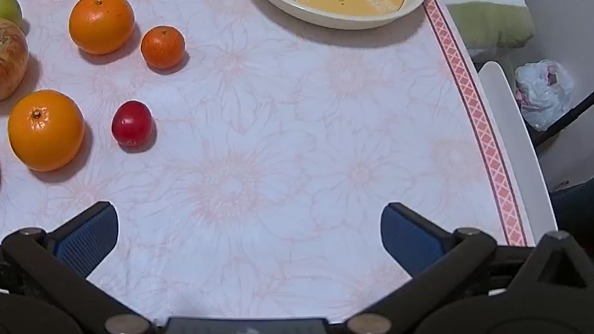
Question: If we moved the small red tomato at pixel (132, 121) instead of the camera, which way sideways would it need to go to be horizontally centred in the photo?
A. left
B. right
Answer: B

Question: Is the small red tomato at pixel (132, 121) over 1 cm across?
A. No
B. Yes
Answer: B

